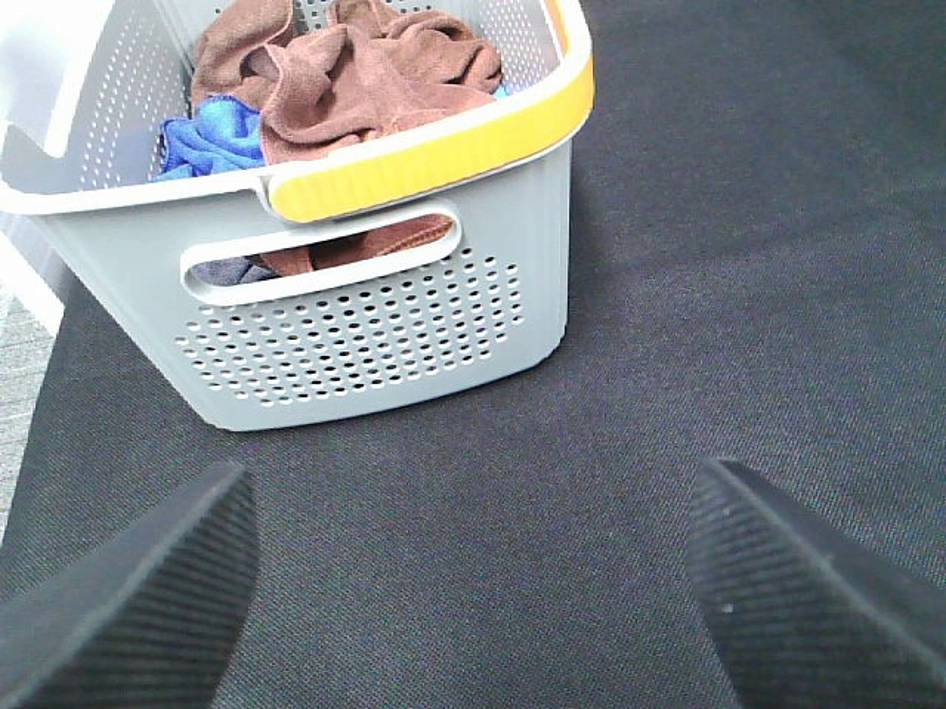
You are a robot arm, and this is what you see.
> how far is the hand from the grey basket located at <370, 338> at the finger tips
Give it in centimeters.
25.8 cm
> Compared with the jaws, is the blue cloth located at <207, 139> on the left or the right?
left
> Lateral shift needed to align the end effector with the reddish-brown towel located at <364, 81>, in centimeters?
left 6.7 cm
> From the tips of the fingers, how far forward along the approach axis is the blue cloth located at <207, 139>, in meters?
0.396 m
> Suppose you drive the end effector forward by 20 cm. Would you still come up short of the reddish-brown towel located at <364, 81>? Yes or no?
yes
